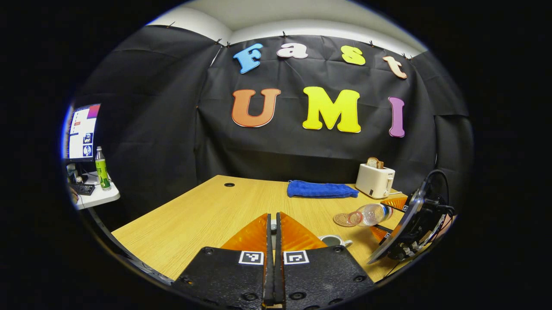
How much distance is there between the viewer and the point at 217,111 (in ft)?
2.563

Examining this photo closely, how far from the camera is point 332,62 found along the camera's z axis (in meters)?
0.656

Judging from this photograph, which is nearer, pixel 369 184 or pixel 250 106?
pixel 369 184

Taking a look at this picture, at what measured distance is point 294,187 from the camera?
61.2 centimetres

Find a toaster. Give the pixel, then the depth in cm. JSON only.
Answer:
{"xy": [374, 180], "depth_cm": 50.2}

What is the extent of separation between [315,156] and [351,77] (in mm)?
644

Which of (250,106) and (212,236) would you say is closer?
(212,236)

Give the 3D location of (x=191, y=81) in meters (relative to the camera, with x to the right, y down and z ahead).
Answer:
(-0.564, -0.592, 0.660)

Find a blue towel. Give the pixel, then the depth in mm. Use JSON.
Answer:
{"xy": [321, 189], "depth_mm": 578}

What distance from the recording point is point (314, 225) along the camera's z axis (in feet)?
1.122

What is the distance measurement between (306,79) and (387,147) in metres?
0.689

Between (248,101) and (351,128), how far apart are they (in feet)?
2.084

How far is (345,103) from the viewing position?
657mm

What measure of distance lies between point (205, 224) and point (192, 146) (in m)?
0.661

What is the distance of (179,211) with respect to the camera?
1.030 ft

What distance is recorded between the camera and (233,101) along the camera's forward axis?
0.791 meters

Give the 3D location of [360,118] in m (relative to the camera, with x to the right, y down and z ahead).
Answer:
(0.485, -0.260, 0.645)

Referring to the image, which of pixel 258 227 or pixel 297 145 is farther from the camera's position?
pixel 297 145

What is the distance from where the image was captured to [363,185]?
0.585 metres
